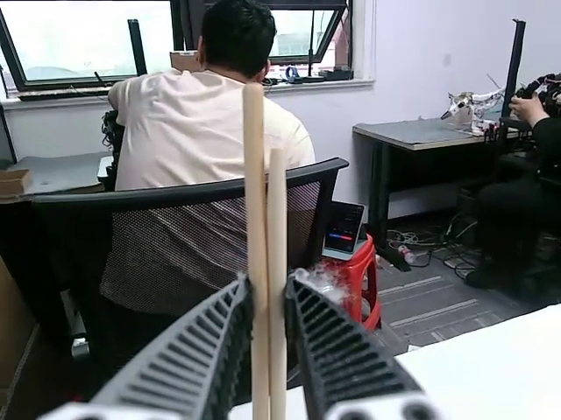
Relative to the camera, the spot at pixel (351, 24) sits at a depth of 179.5 centimetres.
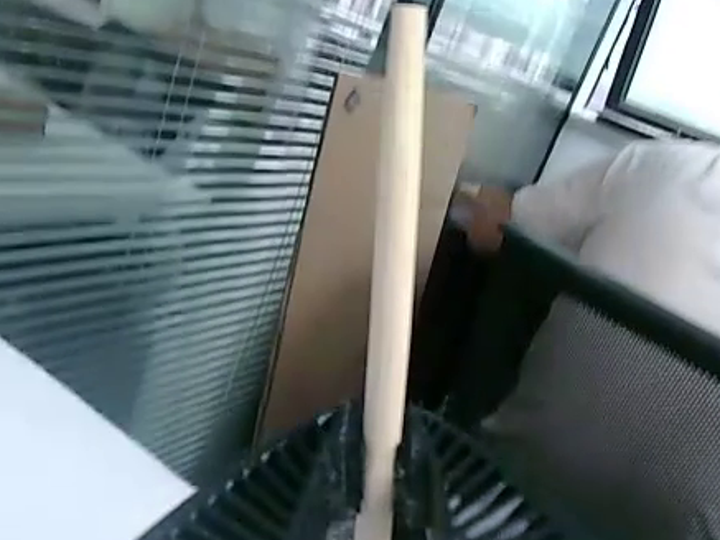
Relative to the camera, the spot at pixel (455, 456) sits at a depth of 10.7 centimetres.
